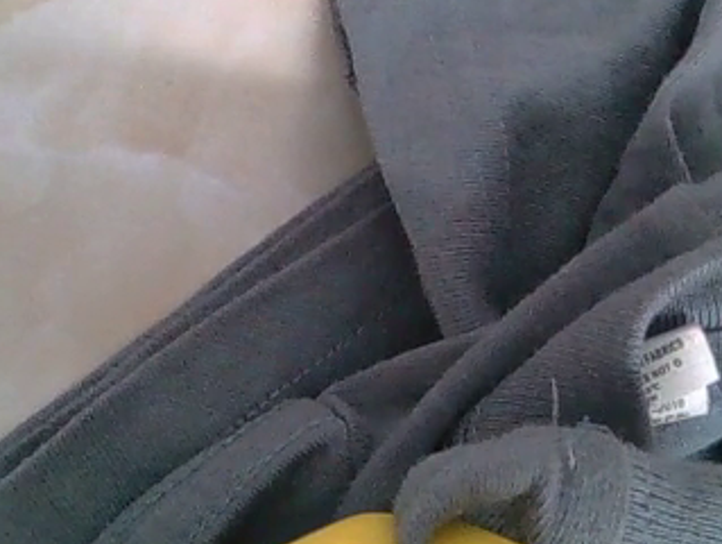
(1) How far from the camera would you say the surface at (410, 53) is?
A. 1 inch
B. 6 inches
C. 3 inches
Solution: B.
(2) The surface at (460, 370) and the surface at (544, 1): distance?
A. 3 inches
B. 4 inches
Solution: A.
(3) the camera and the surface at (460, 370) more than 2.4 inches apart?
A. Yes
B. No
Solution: A.
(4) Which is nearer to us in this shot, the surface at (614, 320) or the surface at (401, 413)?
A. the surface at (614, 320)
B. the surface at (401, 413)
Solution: A.
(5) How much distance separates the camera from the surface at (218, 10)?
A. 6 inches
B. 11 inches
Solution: A.
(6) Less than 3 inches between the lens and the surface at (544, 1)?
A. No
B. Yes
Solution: A.
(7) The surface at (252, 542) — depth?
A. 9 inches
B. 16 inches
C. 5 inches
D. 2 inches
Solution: C.
